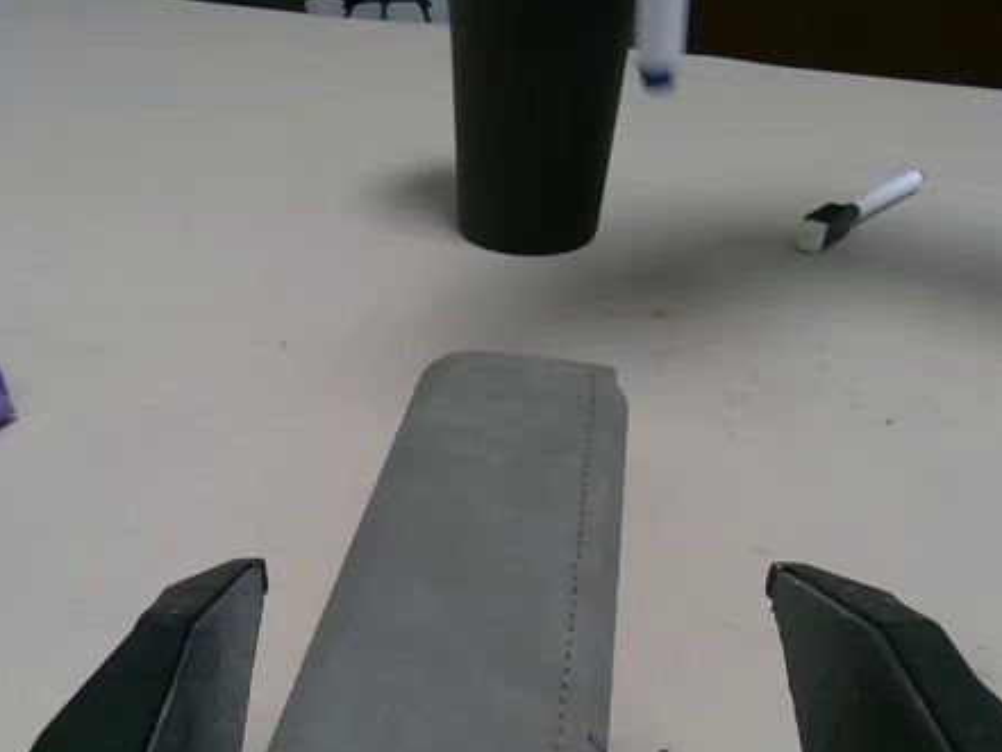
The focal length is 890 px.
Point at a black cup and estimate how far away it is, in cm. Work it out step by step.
Location: (539, 89)
Opposite edges: (453, 98), (619, 98)
Apparent span = 619 - 453 = 166 px
True span: about 6.3 cm
Distance from the camera = focal length * true span / apparent span = 890 * 6.3 / 166 = 33.8 cm
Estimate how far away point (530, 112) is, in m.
0.327
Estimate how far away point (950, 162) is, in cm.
45.6
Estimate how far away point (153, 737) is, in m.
0.080
